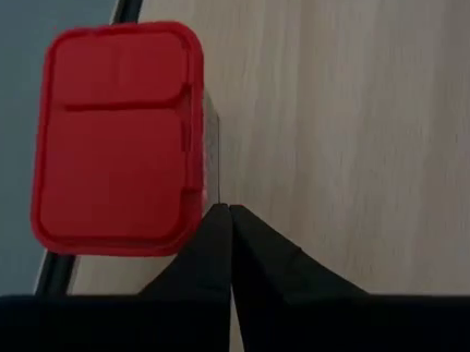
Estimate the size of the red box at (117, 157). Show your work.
Real size ≈ 5.6 cm
Edges: (117, 25), (117, 255)
Size in the image = 255 − 25 = 230 px
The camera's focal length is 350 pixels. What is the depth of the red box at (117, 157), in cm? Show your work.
Distance = focal length × real size ÷ size in the image = 350 × 5.6 ÷ 230 = 8.5 cm
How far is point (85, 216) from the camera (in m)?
0.08
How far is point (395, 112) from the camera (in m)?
0.16
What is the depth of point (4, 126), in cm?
120.5
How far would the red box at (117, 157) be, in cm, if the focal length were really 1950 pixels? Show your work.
Distance = focal length × real size ÷ size in the image = 1950 × 5.6 ÷ 230 = 47.5 cm
